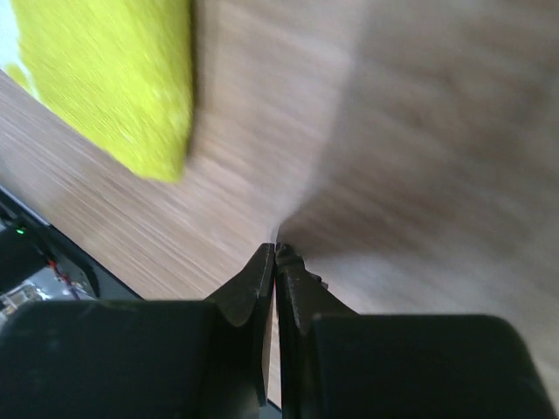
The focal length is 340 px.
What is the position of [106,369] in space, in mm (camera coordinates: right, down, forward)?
(-16, 15, 31)

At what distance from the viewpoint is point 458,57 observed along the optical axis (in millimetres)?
74

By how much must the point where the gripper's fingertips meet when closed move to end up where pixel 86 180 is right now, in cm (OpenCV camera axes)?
(-13.4, -3.8, 8.9)

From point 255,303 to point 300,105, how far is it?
0.060 m

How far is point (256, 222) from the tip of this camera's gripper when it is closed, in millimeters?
15

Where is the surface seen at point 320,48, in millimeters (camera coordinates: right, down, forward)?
(10, -43, 90)

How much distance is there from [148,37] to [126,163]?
6.3 centimetres

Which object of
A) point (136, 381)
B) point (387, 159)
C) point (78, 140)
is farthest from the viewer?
point (78, 140)

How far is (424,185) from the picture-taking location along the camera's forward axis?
9.6 cm

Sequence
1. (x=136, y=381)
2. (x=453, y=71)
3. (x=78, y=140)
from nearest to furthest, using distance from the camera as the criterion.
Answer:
(x=136, y=381) → (x=453, y=71) → (x=78, y=140)

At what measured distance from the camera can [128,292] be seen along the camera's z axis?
13.16 inches

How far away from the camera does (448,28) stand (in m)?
0.072

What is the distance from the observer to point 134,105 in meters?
0.128

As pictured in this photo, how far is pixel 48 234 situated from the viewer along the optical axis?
381 mm

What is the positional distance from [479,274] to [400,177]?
38 millimetres

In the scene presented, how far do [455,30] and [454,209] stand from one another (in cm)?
4.6

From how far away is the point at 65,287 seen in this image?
46.1cm

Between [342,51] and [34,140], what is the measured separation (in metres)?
0.258

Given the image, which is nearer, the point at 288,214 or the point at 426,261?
the point at 426,261

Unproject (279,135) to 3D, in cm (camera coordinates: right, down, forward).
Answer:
(-0.1, -2.5, 11.6)

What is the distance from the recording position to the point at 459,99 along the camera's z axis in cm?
7.9

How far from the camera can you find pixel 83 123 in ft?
0.501

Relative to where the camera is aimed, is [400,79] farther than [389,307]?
No

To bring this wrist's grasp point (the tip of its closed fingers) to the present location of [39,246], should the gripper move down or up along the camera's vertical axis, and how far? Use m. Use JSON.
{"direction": "down", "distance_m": 0.024}

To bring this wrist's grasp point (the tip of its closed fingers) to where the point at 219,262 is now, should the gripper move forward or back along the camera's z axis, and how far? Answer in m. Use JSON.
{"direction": "forward", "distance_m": 0.044}

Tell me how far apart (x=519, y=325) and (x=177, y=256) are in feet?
0.601

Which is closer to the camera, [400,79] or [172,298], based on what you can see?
[400,79]
